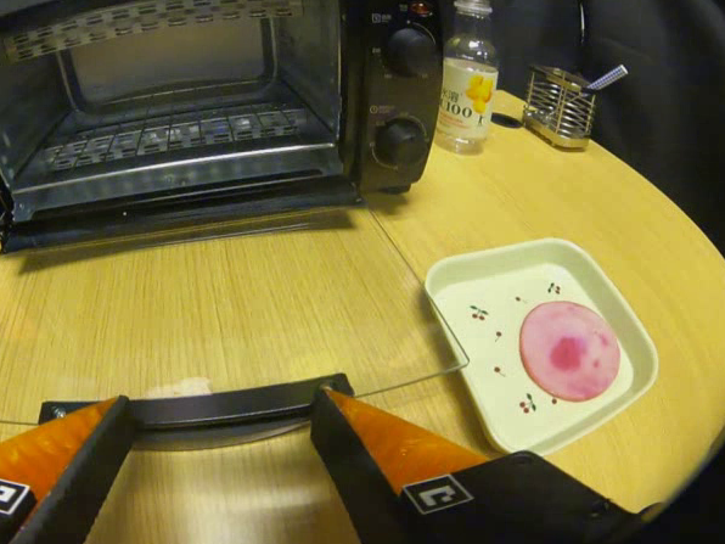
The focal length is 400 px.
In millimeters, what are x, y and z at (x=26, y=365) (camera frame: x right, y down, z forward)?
(-170, 64, 143)

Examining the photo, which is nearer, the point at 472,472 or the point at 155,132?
the point at 472,472

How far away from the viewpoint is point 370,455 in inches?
4.17

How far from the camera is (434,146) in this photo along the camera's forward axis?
0.370 metres

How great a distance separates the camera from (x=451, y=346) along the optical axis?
0.202 m

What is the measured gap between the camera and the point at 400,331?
206mm

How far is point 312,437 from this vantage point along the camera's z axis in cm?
15.1

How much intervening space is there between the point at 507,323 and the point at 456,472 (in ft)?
0.473

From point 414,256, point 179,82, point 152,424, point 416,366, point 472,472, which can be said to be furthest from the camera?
point 179,82

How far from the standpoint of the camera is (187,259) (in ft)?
0.724

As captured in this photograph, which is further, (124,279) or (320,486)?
(124,279)

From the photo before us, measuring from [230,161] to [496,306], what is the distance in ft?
0.647

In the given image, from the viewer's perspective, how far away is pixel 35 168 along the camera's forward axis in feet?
0.639

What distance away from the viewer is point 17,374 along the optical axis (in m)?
0.138

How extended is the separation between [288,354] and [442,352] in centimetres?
8.0

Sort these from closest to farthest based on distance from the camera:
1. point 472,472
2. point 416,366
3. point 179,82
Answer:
point 472,472 → point 416,366 → point 179,82

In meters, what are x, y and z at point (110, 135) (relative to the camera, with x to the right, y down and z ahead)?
(-0.195, -0.125, 0.243)

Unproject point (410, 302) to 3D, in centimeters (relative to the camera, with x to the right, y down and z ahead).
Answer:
(2.8, 2.0, 22.2)

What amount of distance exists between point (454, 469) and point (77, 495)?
10.5 centimetres

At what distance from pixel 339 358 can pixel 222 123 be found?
0.714ft

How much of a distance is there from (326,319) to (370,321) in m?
0.024

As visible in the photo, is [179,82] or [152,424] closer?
[152,424]

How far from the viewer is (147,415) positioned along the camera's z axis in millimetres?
135
